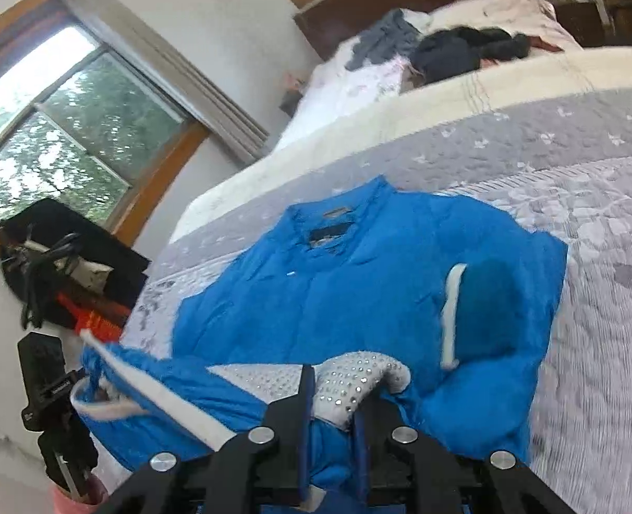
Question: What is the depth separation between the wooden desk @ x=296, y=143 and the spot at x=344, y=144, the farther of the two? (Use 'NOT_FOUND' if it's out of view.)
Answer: NOT_FOUND

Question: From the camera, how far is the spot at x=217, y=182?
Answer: about 209.2 cm

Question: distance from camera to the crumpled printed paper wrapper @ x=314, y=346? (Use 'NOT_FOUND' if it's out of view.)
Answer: NOT_FOUND

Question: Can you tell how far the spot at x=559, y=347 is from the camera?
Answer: about 17.7 cm

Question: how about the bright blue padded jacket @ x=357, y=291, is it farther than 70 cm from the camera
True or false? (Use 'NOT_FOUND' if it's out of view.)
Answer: false

